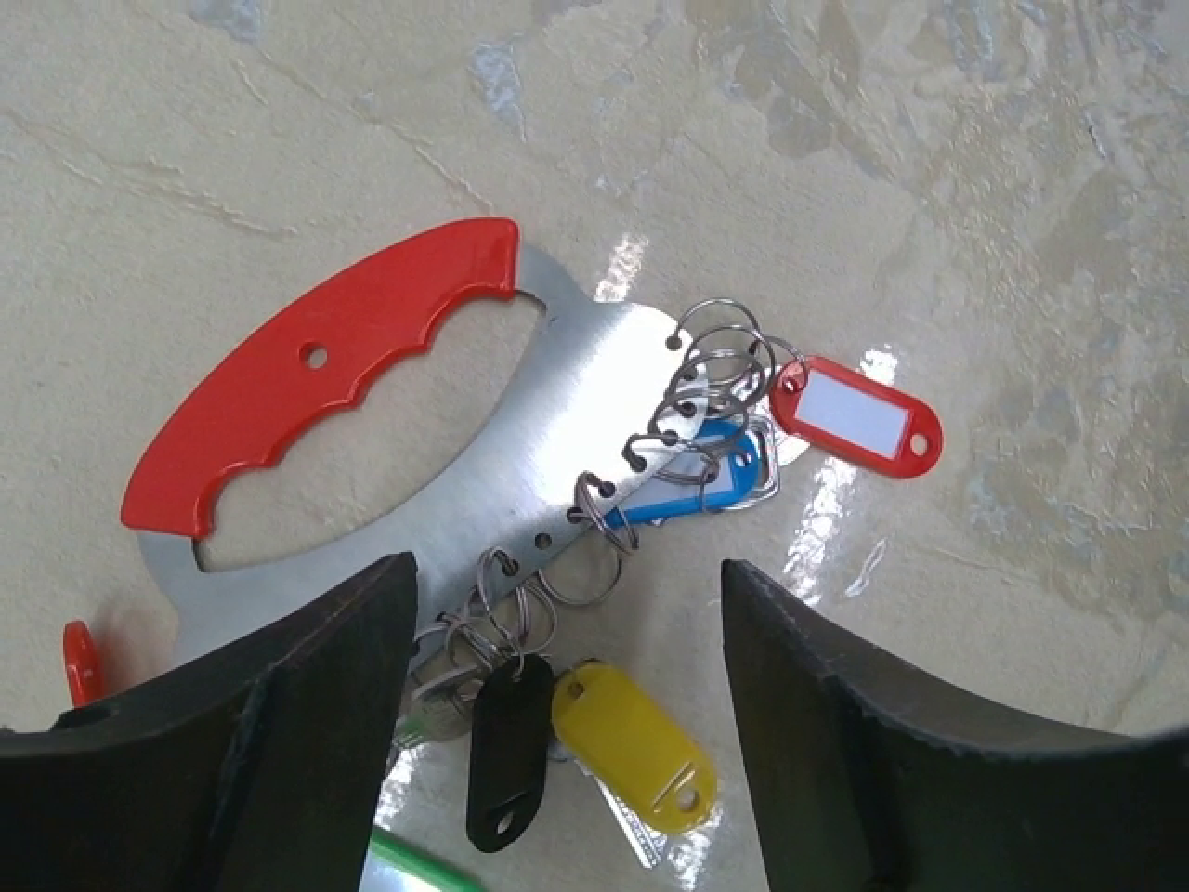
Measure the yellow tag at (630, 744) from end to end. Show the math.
Real size ≈ 5.0 cm
Edge pixels: (561, 675), (704, 819)
Size in the image = sqrt((704 - 561)^2 + (819 - 675)^2) = 203 px
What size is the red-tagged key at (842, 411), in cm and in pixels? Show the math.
Real size ≈ 4.9 cm
Edge pixels: (775, 381), (939, 455)
Size in the image = sqrt((939 - 775)^2 + (455 - 381)^2) = 180 px
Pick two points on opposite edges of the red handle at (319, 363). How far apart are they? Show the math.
Real size ≈ 11.7 cm
Edge pixels: (123, 518), (503, 219)
Size in the image = sqrt((503 - 123)^2 + (518 - 219)^2) = 484 px
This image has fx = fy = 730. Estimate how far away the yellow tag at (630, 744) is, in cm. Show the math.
Distance from the camera = focal length * real size / size in the image = 730 * 5.0 / 203 = 18.0 cm
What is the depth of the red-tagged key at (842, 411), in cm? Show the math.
Distance from the camera = focal length * real size / size in the image = 730 * 4.9 / 180 = 19.9 cm
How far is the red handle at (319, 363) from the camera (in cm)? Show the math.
Distance from the camera = focal length * real size / size in the image = 730 * 11.7 / 484 = 17.6 cm
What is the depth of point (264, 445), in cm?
17.6
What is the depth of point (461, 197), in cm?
18.9
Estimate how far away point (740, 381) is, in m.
0.19
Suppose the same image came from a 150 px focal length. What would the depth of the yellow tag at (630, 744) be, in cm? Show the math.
Distance from the camera = focal length * real size / size in the image = 150 * 5.0 / 203 = 3.7 cm
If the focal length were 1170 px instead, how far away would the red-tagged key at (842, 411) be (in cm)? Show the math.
Distance from the camera = focal length * real size / size in the image = 1170 * 4.9 / 180 = 31.9 cm
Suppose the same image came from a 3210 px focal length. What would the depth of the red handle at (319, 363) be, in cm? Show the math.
Distance from the camera = focal length * real size / size in the image = 3210 * 11.7 / 484 = 77.6 cm
